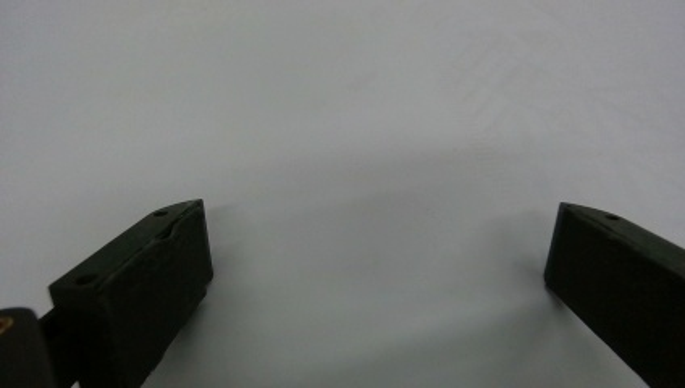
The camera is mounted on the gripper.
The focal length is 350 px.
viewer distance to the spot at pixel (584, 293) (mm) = 79
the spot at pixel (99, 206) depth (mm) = 118
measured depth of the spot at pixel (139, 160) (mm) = 125
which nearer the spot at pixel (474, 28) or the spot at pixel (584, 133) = spot at pixel (584, 133)
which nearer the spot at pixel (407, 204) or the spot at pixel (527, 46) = spot at pixel (407, 204)
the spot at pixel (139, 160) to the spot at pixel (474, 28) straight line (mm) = 145
